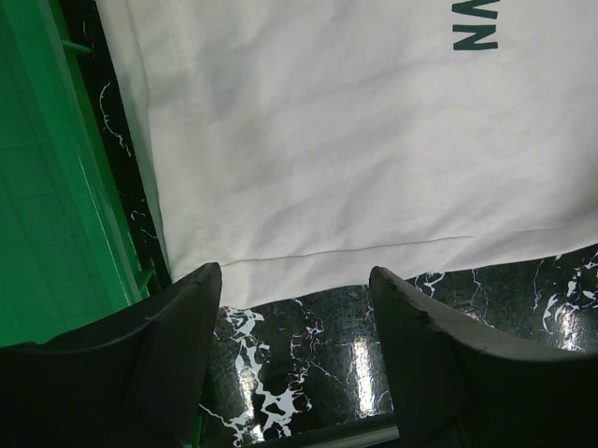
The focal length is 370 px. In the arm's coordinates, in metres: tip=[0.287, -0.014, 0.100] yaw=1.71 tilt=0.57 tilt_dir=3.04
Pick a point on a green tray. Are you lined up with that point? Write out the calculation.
Green tray: pixel (47, 187)
Where the gripper would land: (276, 216)
Gap right in the picture: about -0.131 m
Gap up in the picture: about 0.021 m
Picture right, in the arm's axes = (cos(yaw), sin(yaw)) = (cos(1.71), sin(1.71)) = (-0.139, 0.990)
Picture up, in the arm's axes = (-sin(yaw), cos(yaw)) = (-0.990, -0.139)
Move = gap right * picture right + gap up * picture up = -0.131 * (-0.139, 0.990) + 0.021 * (-0.990, -0.139) = (-0.003, -0.133) m
Target = tip + move = (0.287, -0.014) + (-0.003, -0.133) = (0.284, -0.147) m
Length of the move = sqrt((-0.003)^2 + (-0.133)^2) = 0.133 m
Lined up (within 0.02 m)? 0.133 >= 0.02, so no
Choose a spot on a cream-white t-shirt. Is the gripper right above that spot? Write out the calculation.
Cream-white t-shirt: pixel (327, 140)
Where the gripper would land: (276, 216)
Gap right in the picture: about 0.032 m
Gap up in the picture: about 0.047 m
Picture right, in the arm's axes = (cos(yaw), sin(yaw)) = (cos(1.71), sin(1.71)) = (-0.139, 0.990)
Picture up, in the arm's axes = (-sin(yaw), cos(yaw)) = (-0.990, -0.139)
Move = gap right * picture right + gap up * picture up = 0.032 * (-0.139, 0.990) + 0.047 * (-0.990, -0.139) = (-0.051, 0.025) m
Target = tip + move = (0.287, -0.014) + (-0.051, 0.025) = (0.236, 0.011) m
Length of the move = sqrt((-0.051)^2 + 0.025^2) = 0.057 m
Lined up (within 0.02 m)? 0.057 >= 0.02, so no
